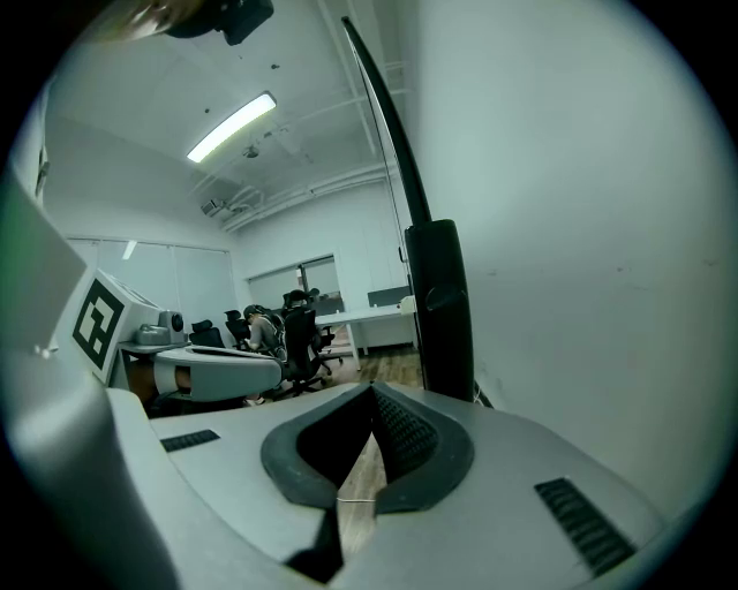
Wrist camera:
Operator: How far is it from point (391, 247) over to point (345, 220)?
A) 197 cm
B) 92 cm
Robot: B
Operator: Is the camera more than 200 cm away from point (391, 247)?
A) No
B) Yes
Robot: B
Operator: How far back from the lens is point (345, 220)?
A) 281 cm
B) 162 cm
C) 94 cm
D) 485 cm
Robot: A
Operator: Point (498, 364) to point (340, 201), how far?
A) 2406 cm
B) 1215 cm
C) 614 cm
D) 310 cm
Robot: D
Operator: From the camera, how far is point (498, 364)?
A) 165 cm
B) 93 cm
C) 293 cm
Robot: B
Operator: how far away is point (340, 201) from the camera in this shot
A) 587 cm
B) 64 cm
C) 280 cm
D) 134 cm
Robot: C
Operator: depth from camera for point (344, 169)
A) 139 cm
B) 43 cm
C) 77 cm
D) 251 cm
Robot: D
Operator: What depth does the camera see point (224, 267) at?
A) 287 cm
B) 134 cm
Robot: A
